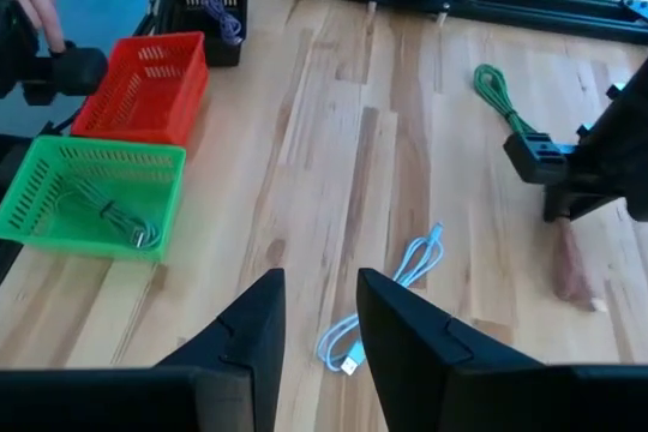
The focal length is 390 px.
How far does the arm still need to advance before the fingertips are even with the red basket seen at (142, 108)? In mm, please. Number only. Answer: 404
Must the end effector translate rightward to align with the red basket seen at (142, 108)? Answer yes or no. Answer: No.
